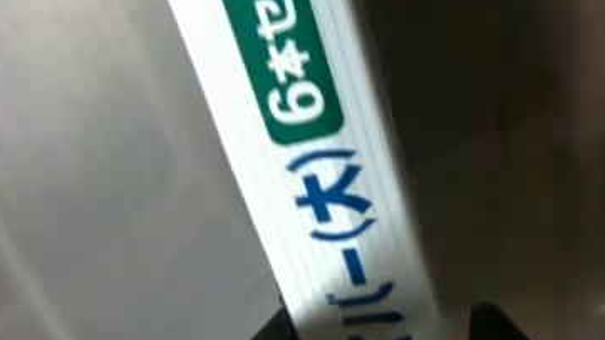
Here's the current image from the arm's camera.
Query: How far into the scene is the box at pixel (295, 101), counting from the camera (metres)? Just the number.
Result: 0.073
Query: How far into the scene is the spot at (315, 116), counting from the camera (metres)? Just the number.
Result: 0.073
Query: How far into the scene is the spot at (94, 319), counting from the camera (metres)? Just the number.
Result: 0.191
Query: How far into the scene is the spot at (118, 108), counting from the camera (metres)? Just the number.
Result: 0.160
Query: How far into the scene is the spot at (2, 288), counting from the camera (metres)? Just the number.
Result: 0.191
